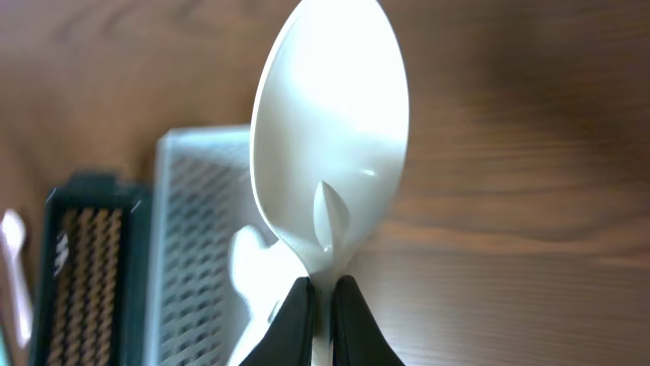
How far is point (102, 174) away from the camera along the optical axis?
1.273ft

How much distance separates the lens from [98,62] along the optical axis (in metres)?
0.414

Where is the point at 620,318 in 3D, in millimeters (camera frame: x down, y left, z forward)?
(95, -206, 227)

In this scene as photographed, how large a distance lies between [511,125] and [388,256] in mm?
144

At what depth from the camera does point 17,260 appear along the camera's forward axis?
0.424 m

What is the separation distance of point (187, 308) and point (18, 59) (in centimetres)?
46.8

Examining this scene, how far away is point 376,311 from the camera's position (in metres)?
0.278

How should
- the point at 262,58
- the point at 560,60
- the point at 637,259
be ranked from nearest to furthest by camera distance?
the point at 637,259
the point at 560,60
the point at 262,58

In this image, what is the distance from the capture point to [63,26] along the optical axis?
1.451 ft

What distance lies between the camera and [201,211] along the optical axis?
11.25 inches

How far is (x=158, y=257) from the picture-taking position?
9.61 inches

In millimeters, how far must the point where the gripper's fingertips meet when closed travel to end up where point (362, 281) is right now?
199

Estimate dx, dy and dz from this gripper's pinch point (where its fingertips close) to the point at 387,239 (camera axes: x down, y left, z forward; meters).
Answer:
(0.014, -0.056, 0.186)

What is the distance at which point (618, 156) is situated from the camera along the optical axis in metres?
0.236

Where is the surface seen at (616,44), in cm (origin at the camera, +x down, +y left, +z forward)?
(-10.2, -21.9, 24.3)

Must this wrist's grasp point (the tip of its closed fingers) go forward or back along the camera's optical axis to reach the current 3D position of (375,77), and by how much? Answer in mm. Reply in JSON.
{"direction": "forward", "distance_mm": 26}

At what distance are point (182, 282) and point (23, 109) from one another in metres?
0.396

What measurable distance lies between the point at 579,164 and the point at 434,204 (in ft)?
0.354

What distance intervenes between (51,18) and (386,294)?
563mm

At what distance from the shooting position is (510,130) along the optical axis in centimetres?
26.0

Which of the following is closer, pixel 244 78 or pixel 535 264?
pixel 535 264

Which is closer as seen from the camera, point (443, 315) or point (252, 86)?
point (443, 315)

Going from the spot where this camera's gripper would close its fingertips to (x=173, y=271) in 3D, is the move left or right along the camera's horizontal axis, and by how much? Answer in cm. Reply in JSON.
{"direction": "left", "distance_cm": 11.5}

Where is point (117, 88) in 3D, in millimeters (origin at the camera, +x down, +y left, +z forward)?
(-113, 249, 398)

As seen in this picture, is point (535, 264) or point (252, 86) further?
point (252, 86)

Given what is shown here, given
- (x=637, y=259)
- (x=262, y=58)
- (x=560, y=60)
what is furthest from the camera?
(x=262, y=58)

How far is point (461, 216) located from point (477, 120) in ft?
0.259
